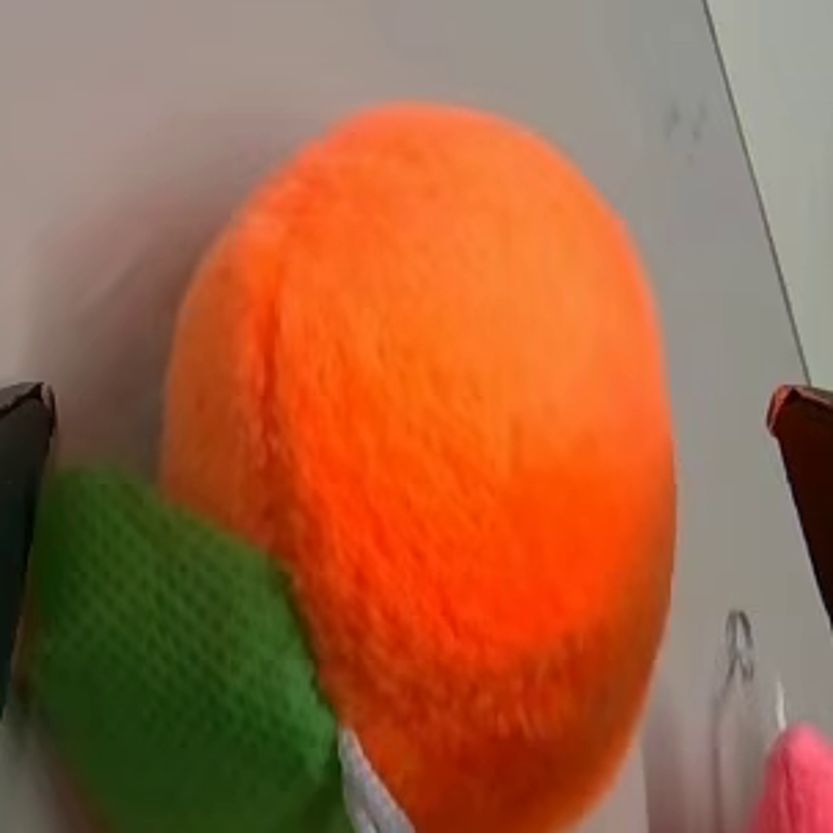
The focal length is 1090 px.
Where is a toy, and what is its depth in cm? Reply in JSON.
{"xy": [353, 652], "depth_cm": 8.6}
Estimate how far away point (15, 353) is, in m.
0.107
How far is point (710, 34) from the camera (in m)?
0.343
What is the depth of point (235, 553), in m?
0.088
